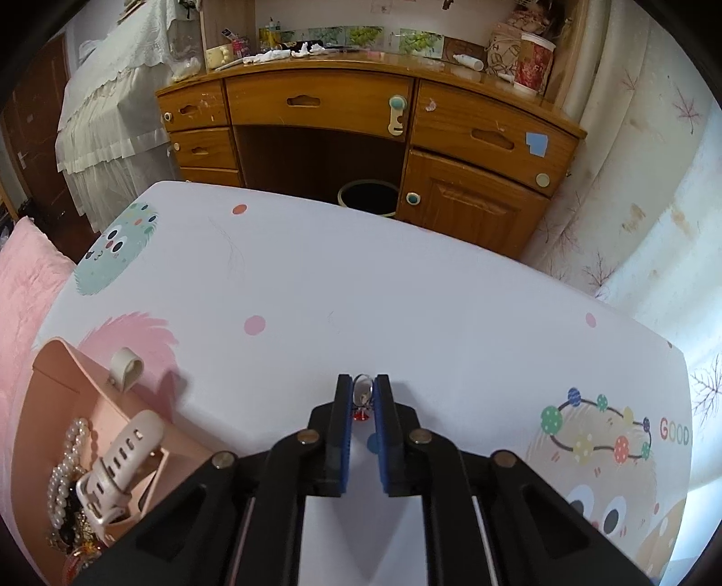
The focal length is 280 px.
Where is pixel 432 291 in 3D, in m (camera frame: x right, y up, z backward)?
(0.043, 0.011, -0.163)

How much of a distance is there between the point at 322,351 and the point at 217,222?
0.471 ft

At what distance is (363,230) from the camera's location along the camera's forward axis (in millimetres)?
189

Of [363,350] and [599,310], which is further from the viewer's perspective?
[599,310]

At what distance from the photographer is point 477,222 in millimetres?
592

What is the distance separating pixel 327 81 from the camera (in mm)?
426

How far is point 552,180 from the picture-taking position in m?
0.42

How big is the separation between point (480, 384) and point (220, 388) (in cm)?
13.6

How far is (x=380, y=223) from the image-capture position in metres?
0.19

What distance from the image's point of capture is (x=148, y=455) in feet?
0.20

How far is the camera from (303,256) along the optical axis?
0.17 metres

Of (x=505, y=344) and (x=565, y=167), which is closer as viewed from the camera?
(x=505, y=344)

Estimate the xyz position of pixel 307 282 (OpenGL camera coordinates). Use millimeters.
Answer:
(-33, 17, -163)

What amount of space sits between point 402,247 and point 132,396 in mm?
197

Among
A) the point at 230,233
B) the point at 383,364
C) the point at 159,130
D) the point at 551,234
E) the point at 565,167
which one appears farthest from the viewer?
the point at 159,130

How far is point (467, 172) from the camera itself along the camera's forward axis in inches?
19.72

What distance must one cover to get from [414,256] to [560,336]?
115mm
